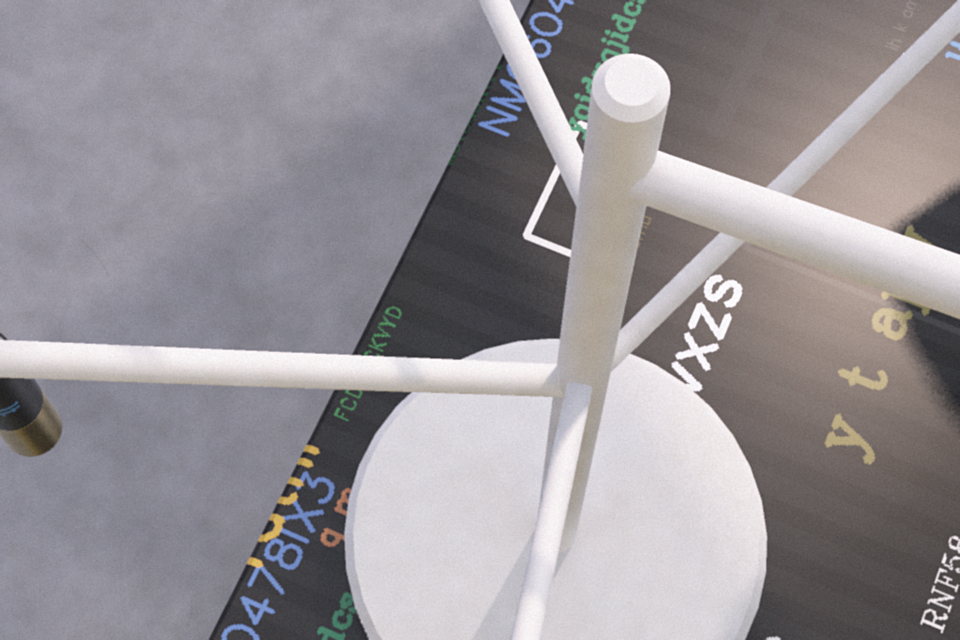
Give me the depth of the battery at [27, 417].
Answer:
15.5 in.
Give me the depth of the surface at [457, 413].
Answer:
21.8 in.
Give me the depth of the surface at [659, 630].
Answer:
20.8 in.
Give me the depth of the surface at [777, 613].
Answer:
21.4 in.
Give me the depth of the surface at [345, 458].
Answer:
22.2 in.
